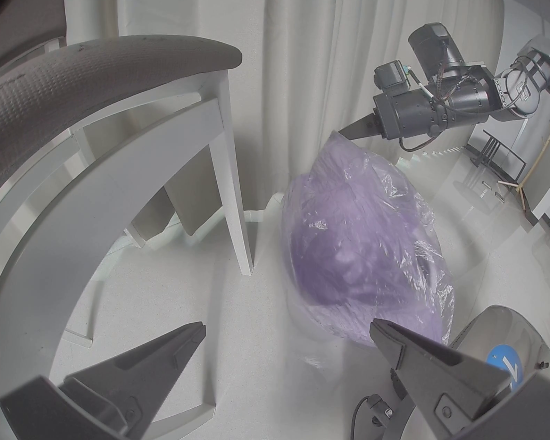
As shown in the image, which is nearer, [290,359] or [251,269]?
[290,359]

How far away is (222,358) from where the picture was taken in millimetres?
308

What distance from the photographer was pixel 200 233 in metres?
0.571

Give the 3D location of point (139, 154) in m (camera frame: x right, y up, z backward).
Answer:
(-0.081, 0.041, -0.091)

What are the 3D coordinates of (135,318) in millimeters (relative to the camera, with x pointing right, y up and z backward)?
(-358, -243, -348)

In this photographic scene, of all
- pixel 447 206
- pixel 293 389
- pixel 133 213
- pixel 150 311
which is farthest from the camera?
pixel 447 206

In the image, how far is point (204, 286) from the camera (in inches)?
17.02

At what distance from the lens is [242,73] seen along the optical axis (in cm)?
31.4

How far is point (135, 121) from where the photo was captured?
26.4 cm

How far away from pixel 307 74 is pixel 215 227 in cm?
52.0

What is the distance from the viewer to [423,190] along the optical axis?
0.830 meters

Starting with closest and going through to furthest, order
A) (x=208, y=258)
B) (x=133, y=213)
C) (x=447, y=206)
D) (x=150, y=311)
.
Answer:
(x=133, y=213)
(x=150, y=311)
(x=208, y=258)
(x=447, y=206)

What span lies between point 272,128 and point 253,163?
0.361 ft

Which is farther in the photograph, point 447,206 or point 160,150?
point 447,206

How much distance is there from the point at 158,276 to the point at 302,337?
41.9 centimetres

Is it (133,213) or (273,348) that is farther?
(273,348)

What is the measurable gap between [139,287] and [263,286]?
1.167 ft

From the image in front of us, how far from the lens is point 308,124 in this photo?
452mm

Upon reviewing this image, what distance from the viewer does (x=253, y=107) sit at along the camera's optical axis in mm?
368

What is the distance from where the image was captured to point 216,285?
43.6 cm

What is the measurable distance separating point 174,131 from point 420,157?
1667 millimetres

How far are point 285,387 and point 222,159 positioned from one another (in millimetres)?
421

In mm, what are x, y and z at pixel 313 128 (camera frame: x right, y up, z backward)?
(103, 254, -462)
